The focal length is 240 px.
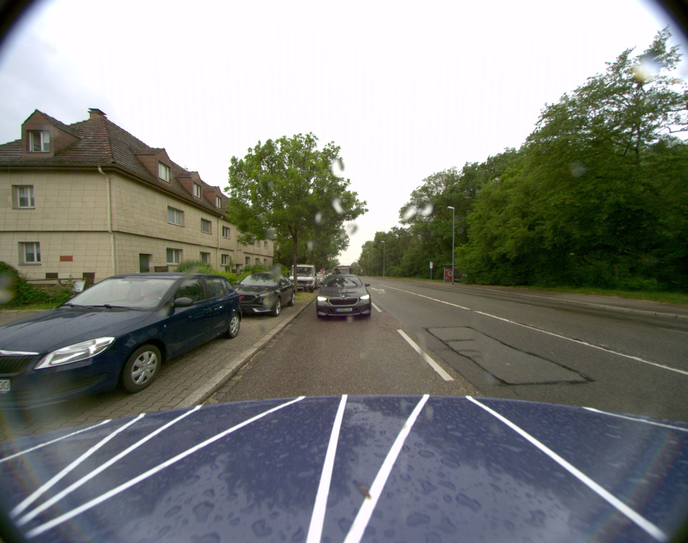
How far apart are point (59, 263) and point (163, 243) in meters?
4.38

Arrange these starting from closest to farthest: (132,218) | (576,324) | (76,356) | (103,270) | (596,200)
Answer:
1. (76,356)
2. (576,324)
3. (103,270)
4. (132,218)
5. (596,200)

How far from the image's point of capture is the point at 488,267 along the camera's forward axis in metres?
27.6

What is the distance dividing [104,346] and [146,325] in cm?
55

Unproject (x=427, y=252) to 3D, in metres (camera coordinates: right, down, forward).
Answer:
(16.01, -4.31, 47.05)

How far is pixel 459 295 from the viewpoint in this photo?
16401 millimetres

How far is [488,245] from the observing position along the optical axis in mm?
26353

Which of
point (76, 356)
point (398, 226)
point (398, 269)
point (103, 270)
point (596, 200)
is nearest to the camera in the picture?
point (76, 356)

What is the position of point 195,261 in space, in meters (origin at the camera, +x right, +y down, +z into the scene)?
(-11.24, -0.97, 18.11)

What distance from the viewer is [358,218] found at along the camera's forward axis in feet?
47.4

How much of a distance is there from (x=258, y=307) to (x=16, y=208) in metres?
14.0

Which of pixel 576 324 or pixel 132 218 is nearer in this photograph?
pixel 576 324

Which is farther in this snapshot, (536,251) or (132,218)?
(536,251)

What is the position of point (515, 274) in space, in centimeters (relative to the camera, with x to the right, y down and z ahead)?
(1692, 4, 2404)

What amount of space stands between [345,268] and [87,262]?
31.0 metres

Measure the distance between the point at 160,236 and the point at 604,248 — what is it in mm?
27529

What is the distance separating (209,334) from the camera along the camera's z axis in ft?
14.6

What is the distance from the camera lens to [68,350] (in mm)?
2499

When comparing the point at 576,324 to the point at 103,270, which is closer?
the point at 576,324

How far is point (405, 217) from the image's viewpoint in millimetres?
51056

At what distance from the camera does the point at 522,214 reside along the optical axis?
20621mm

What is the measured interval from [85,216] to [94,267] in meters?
2.38

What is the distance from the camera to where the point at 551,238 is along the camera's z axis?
57.3 ft
